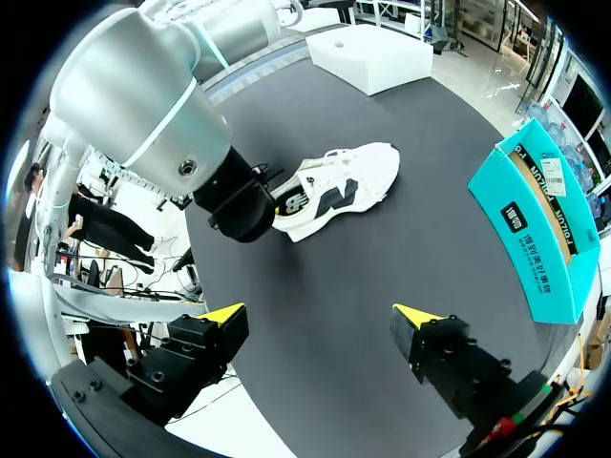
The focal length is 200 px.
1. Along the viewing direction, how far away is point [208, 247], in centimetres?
around 46.9 centimeters
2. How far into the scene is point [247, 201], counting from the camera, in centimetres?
around 21.0 centimeters
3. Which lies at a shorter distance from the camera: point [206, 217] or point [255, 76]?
point [206, 217]
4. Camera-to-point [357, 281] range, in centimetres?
around 36.9 centimeters
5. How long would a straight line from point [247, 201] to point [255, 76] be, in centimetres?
around 89.8 centimeters
